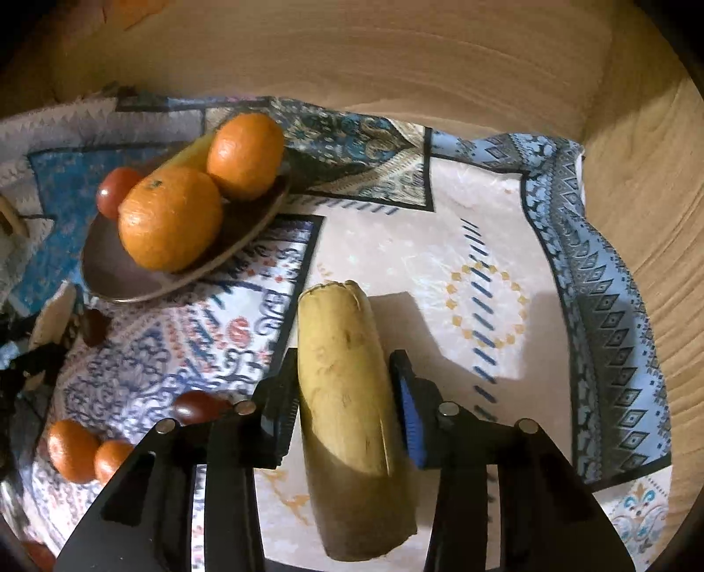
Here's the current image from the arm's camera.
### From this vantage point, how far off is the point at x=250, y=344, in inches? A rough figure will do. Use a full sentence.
The distance between the lens and the point at x=250, y=344 is 5 inches.

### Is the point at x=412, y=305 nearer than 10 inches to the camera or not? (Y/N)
Y.

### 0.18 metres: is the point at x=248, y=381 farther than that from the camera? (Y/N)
N.

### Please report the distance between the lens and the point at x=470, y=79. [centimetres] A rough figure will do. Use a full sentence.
The point at x=470, y=79 has a depth from the camera of 16 centimetres.

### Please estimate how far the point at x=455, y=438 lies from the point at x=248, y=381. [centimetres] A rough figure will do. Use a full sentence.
The actual distance between the point at x=455, y=438 and the point at x=248, y=381 is close to 10 centimetres.

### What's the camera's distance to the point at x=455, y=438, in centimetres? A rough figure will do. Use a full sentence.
Along the camera's viewing axis, the point at x=455, y=438 is 6 centimetres out.

